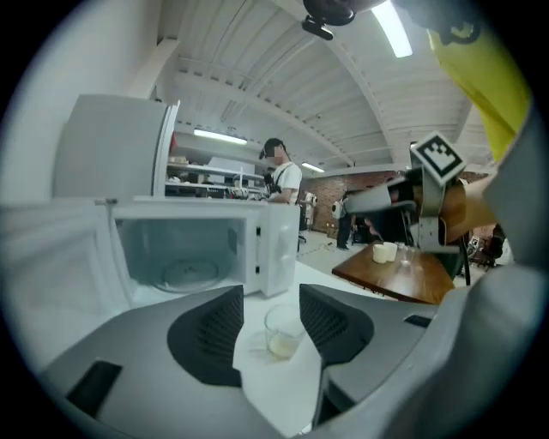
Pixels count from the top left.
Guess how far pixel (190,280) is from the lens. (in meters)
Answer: It's about 0.32 m away.
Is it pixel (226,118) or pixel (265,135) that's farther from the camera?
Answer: Pixel (265,135) lies farther out.
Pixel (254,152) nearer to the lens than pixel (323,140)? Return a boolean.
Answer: false
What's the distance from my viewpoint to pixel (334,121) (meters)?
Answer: 2.25 m or so.
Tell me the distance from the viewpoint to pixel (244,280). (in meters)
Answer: Depth: 0.33 m.
